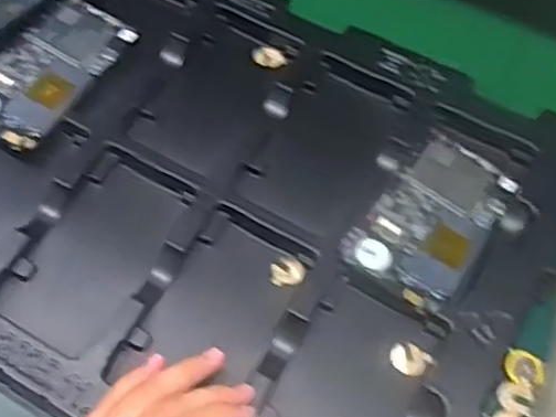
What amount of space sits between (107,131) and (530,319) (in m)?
0.28

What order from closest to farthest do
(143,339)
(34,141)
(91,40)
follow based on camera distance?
1. (143,339)
2. (34,141)
3. (91,40)

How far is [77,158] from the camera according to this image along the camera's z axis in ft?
1.44

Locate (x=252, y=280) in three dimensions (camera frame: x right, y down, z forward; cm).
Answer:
(-1.6, 4.4, 42.7)

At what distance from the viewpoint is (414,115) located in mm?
491

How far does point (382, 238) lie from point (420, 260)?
0.03 meters

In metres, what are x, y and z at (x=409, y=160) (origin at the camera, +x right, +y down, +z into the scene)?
(0.082, -0.030, 0.470)

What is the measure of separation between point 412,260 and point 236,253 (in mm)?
103

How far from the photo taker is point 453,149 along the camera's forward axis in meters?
0.48

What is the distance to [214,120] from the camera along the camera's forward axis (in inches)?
18.65

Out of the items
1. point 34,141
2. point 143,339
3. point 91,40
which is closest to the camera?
point 143,339

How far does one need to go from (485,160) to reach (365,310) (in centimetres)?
13.4

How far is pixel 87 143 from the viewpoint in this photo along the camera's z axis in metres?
0.44

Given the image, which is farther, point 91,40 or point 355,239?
point 91,40

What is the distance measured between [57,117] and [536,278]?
30.9cm

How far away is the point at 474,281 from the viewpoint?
0.43 metres

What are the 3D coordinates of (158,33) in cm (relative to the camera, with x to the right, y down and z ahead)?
(-8.5, -12.3, 49.6)

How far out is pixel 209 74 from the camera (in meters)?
0.49

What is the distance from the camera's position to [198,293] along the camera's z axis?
1.370 ft

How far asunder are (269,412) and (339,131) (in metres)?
0.20

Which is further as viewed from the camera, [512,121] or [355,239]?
[512,121]

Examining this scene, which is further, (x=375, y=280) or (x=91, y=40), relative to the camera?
(x=91, y=40)

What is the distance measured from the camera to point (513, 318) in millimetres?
421
